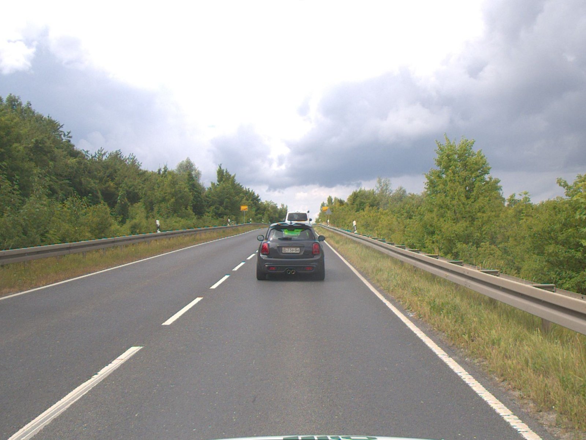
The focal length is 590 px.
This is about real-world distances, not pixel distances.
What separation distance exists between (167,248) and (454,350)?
2108cm

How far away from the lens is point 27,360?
20.9ft

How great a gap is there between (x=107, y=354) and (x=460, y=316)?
4784mm

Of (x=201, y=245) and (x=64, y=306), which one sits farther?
(x=201, y=245)

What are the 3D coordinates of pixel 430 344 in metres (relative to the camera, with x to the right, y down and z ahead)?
(1.72, 1.48, 7.36)

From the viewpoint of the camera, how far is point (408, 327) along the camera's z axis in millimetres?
8462

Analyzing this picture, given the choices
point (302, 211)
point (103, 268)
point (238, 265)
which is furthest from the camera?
point (302, 211)

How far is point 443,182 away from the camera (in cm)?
2113

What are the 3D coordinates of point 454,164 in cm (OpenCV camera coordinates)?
(582, -192, 2123)

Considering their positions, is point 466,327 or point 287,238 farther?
point 287,238

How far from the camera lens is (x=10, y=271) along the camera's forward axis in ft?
46.9

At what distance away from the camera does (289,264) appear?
14.2 metres

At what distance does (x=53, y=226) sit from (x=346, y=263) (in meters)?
12.0

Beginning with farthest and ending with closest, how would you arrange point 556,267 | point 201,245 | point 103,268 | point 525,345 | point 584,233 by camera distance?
1. point 201,245
2. point 103,268
3. point 556,267
4. point 584,233
5. point 525,345

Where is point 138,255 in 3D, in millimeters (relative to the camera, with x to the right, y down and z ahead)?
(-5724, 1251, 21992)

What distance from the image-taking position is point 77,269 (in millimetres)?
15955

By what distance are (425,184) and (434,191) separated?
1.56 ft

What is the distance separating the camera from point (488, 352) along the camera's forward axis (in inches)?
259

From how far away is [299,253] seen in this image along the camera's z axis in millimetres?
14254

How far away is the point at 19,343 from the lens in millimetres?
7260

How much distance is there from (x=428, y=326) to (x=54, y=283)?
30.3 ft

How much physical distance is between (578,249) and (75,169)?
188ft
